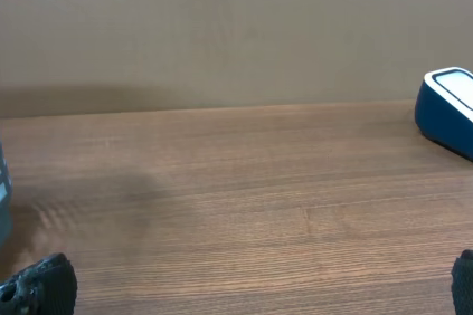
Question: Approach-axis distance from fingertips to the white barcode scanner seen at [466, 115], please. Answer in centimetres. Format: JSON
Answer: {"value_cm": 35.0}

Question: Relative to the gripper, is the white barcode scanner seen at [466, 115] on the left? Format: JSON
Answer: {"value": false}

